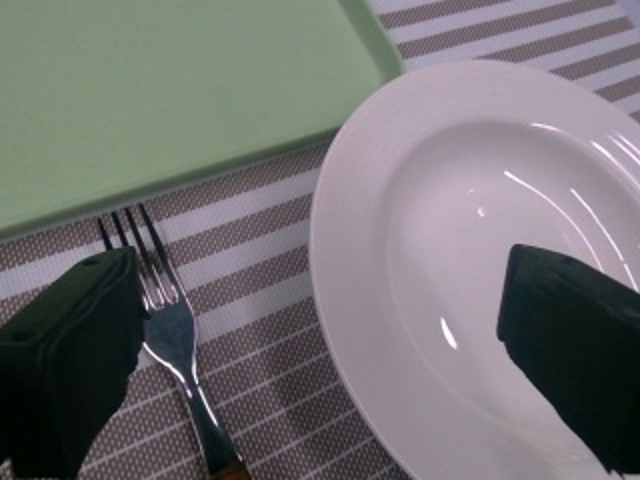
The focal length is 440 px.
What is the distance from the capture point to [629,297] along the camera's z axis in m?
0.078

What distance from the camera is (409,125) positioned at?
0.202 m

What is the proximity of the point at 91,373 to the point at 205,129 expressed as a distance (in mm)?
155

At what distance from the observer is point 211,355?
0.564 ft

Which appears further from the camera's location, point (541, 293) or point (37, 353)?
point (541, 293)

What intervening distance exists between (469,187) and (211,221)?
131mm

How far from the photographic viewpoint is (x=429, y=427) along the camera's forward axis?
0.158 metres

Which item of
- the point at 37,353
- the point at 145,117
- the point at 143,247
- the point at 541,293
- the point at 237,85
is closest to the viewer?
the point at 37,353

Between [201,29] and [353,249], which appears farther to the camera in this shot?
[201,29]

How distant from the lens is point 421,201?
0.215 meters

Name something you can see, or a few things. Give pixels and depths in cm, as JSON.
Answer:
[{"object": "fork", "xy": [169, 331], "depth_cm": 16.8}]

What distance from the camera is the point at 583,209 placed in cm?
23.4

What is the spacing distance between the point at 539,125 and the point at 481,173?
0.036m

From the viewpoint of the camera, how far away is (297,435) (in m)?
0.171

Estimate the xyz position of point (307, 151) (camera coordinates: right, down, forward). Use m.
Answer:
(-0.007, -0.045, 0.221)

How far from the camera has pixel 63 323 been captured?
0.208 feet

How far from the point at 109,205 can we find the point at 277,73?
4.35 inches

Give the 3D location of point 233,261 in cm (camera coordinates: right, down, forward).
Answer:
(-3.8, 0.9, 18.9)
